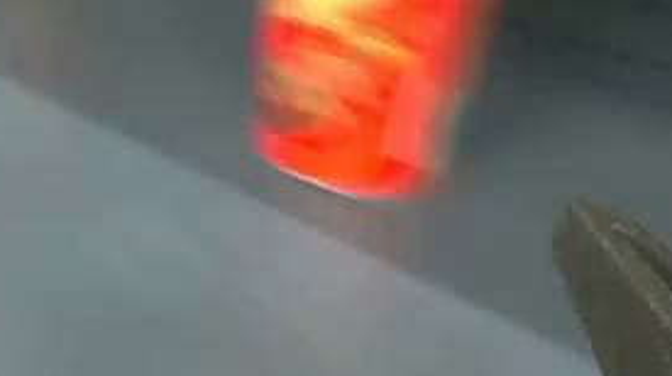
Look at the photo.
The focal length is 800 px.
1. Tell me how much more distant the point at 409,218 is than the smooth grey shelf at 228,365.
6.3 cm
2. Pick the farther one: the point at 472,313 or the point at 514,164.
the point at 514,164
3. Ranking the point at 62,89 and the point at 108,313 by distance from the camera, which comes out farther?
the point at 62,89
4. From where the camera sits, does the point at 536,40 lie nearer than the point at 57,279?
no
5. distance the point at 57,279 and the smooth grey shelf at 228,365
7.4 cm
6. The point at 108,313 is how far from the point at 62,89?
13.9 cm
